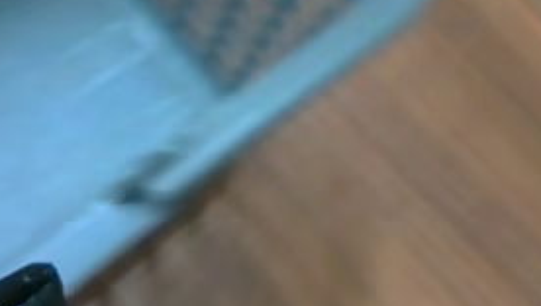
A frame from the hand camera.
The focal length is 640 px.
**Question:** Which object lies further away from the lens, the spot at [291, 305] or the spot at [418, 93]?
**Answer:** Ranking the spot at [291, 305] and the spot at [418, 93] by depth, the farther comes out as the spot at [418, 93].

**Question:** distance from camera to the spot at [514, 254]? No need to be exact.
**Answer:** Along the camera's viewing axis, the spot at [514, 254] is 527 mm out.

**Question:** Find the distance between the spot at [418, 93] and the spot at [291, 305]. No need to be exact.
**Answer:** The segment joining the spot at [418, 93] and the spot at [291, 305] has a length of 215 mm.

